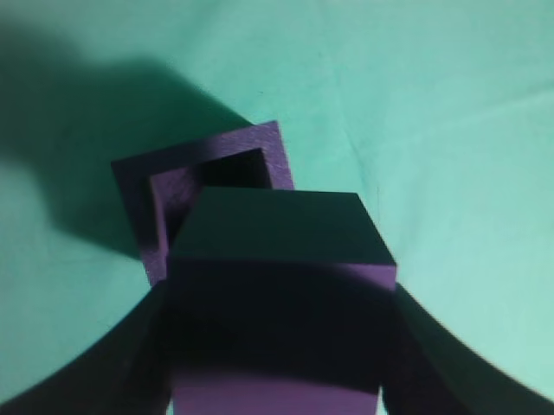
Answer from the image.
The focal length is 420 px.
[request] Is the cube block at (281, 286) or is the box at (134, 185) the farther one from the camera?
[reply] the box
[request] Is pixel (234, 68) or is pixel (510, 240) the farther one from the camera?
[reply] pixel (510, 240)
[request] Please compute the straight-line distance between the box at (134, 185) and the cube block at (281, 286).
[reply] ~13.1cm
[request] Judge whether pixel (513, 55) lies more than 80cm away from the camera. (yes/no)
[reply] no
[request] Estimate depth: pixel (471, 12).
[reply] ~32.0cm
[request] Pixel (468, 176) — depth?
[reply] ~33.1cm
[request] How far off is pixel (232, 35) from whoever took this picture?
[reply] ~28.8cm
